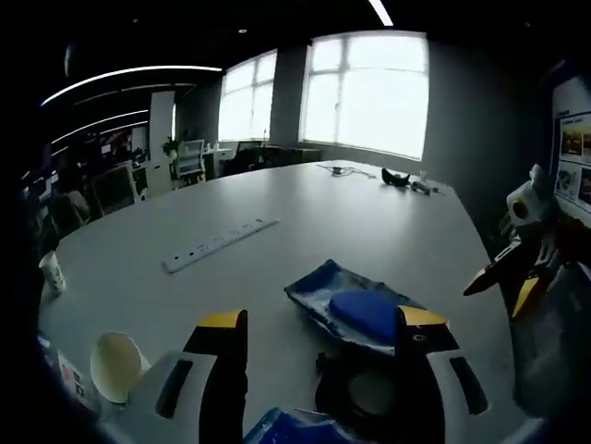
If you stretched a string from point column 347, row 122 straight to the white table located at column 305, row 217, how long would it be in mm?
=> Roughly 2185 mm in a straight line.
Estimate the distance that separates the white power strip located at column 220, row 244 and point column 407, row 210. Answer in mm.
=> roughly 618 mm
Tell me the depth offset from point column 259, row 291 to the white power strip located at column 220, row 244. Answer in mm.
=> Around 99 mm deeper.
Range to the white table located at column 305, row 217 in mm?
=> It's roughly 520 mm from the lens.
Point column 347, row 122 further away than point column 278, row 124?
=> No.
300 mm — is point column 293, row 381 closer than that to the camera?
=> Yes.
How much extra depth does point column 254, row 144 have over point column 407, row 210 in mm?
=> Around 1899 mm deeper.
